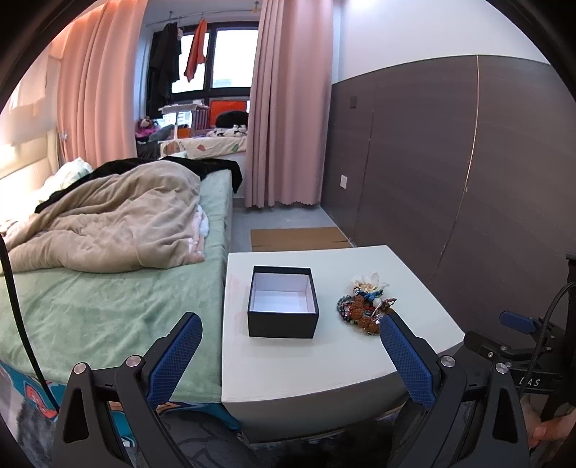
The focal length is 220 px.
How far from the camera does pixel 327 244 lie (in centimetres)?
150.0

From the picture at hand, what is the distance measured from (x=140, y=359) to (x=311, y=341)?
30.1 cm

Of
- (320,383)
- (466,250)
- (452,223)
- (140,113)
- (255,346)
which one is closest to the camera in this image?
(320,383)

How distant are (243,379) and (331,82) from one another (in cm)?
205.1

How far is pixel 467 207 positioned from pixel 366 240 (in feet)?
2.504

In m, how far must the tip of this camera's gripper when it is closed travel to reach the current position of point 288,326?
0.204

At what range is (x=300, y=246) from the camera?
1.451m

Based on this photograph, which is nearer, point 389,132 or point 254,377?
point 254,377

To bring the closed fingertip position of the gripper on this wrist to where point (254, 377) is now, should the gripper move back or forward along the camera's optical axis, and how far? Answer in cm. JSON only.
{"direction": "forward", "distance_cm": 13.8}

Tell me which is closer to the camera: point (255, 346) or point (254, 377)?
point (254, 377)

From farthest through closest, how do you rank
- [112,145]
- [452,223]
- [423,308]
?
[112,145], [452,223], [423,308]

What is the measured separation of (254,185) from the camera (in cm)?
176.7

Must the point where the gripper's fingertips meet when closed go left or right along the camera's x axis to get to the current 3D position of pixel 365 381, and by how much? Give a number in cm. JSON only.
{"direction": "right", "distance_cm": 10.9}

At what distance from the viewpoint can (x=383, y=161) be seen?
3.530ft

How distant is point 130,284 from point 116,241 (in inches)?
4.88

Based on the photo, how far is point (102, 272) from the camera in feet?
1.300

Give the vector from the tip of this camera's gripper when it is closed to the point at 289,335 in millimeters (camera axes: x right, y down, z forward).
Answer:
(0, 99, 201)

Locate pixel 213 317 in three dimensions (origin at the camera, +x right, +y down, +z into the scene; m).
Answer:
(-0.135, 0.119, 0.365)

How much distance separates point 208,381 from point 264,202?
1.727m

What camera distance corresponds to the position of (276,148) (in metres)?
1.669

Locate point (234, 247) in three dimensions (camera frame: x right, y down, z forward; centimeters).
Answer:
(-35.9, -1.8, 140.7)

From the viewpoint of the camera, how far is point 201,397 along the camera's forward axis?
23.4 centimetres

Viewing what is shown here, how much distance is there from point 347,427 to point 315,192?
1778 mm

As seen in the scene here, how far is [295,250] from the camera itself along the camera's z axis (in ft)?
4.648

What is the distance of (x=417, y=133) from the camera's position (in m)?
0.783

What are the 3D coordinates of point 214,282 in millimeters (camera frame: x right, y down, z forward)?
(-160, 67, 449)

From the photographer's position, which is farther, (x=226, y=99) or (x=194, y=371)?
(x=226, y=99)
